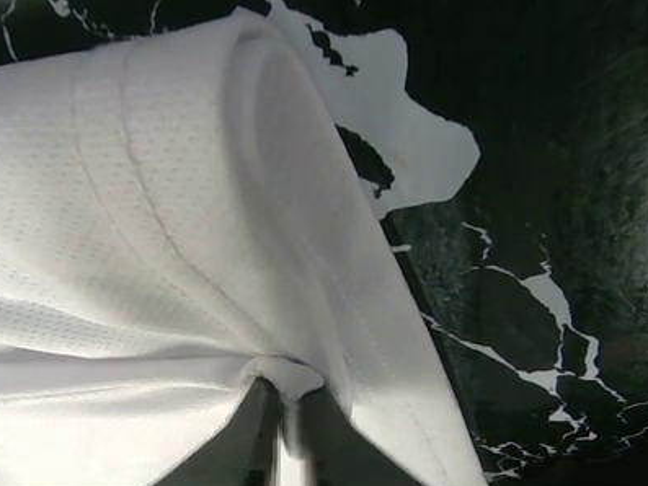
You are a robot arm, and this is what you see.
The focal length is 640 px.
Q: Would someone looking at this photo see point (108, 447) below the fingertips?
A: Yes.
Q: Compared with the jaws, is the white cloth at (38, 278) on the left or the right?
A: Left.
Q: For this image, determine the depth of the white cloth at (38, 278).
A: Roughly 11.1 cm.
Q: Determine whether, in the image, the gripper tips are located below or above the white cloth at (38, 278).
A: Below.
